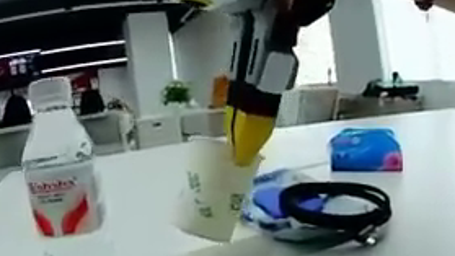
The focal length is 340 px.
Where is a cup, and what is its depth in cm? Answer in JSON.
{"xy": [214, 191], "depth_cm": 31.3}
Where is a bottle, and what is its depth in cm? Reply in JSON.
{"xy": [57, 167], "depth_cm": 22.7}
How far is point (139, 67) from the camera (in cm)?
535.3
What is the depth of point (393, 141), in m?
0.542
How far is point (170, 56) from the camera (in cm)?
550.4
